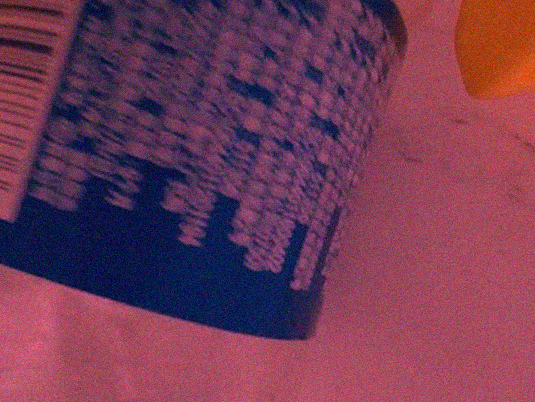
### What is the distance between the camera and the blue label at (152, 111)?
About 0.062 m

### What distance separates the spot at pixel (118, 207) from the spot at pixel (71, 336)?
About 0.016 m

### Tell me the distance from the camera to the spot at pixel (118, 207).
About 0.061 m

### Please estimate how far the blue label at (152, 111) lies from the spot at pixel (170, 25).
About 0.009 m

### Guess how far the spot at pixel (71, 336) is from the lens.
About 0.065 m

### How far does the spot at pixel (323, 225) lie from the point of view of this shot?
About 0.072 m

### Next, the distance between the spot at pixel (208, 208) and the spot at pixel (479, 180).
About 0.056 m

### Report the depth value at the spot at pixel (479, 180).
About 0.101 m

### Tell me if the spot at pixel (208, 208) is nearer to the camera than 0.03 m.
No

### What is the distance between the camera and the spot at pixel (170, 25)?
About 0.063 m

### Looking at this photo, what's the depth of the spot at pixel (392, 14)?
About 0.074 m

